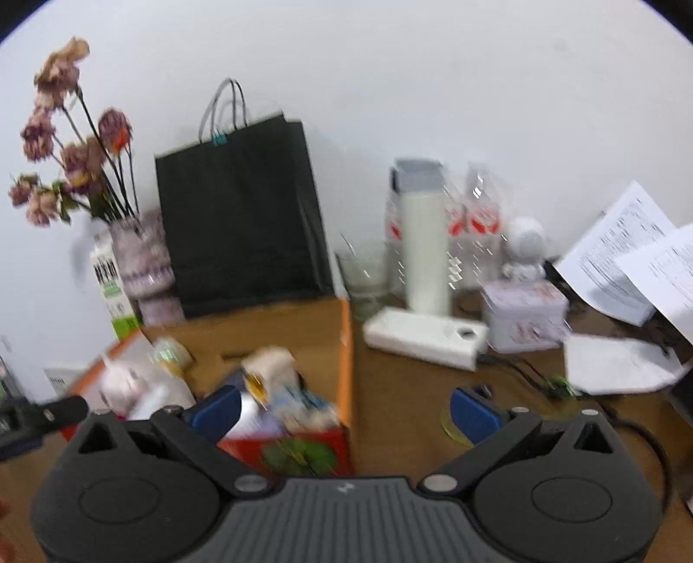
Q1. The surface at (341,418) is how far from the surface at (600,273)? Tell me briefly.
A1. Straight-line distance, the surface at (600,273) to the surface at (341,418): 52.2cm.

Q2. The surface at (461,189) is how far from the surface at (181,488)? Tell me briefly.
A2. Straight-line distance, the surface at (181,488) to the surface at (461,189): 54.9cm.

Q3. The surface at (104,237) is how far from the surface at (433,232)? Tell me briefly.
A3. Straight-line distance, the surface at (433,232) to the surface at (104,237): 62.9cm.

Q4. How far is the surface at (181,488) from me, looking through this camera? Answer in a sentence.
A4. The camera depth at the surface at (181,488) is 4.9cm.

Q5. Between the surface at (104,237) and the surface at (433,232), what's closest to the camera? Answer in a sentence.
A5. Depth-wise, of the surface at (104,237) and the surface at (433,232), the nearer is the surface at (433,232).

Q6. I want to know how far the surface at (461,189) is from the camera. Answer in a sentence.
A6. The surface at (461,189) is at a depth of 49.0cm.

